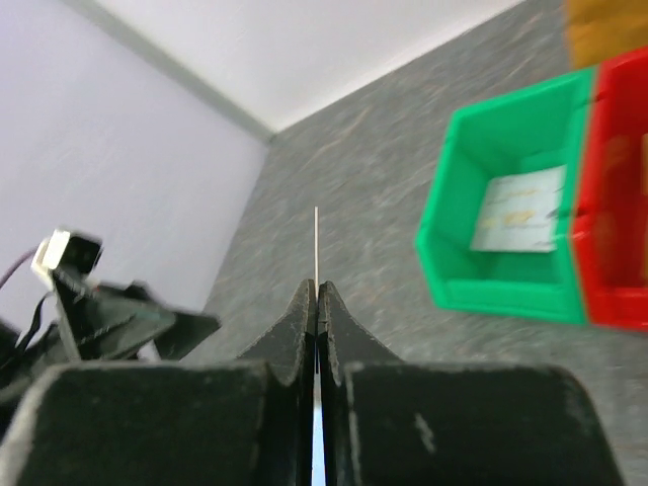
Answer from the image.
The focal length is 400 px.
Looking at this photo, what's the depth of the point at (269,104)?
Somewhere near 36 in.
how far away is the point at (128,208) from the camera in this shot
Maybe 32 in.
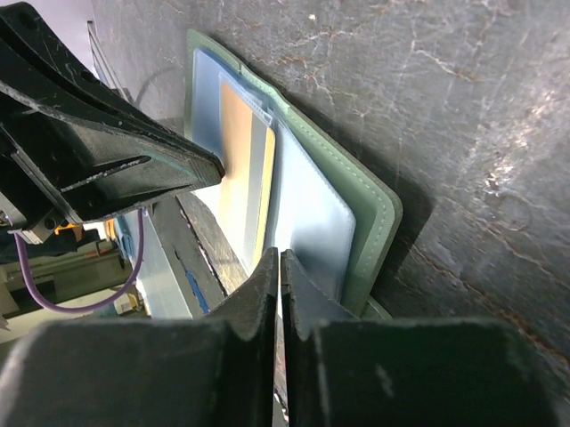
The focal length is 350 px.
Looking at this photo, what's the depth of the point at (350,173)?
Somewhere near 4 in.
how far away is the point at (179,170) from the camera in this shot
Maybe 7 in.
